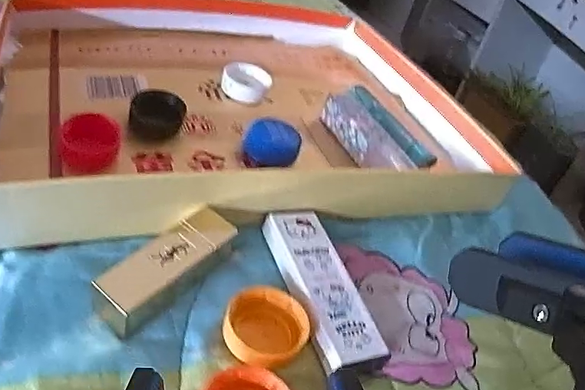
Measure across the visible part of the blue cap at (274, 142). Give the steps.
Actual span ≈ 3.1 cm
Edge pixels: (242, 142), (301, 142)
Span in pixels = 301 − 242 = 59 px
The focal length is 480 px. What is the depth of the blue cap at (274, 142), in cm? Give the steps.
Depth = focal length × actual span / span in pixels = 480 × 3.1 / 59 = 25.2 cm
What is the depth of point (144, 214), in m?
0.184
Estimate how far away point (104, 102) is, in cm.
24.5
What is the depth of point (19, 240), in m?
0.172
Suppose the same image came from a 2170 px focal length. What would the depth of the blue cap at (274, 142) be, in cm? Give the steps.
Depth = focal length × actual span / span in pixels = 2170 × 3.1 / 59 = 114.0 cm
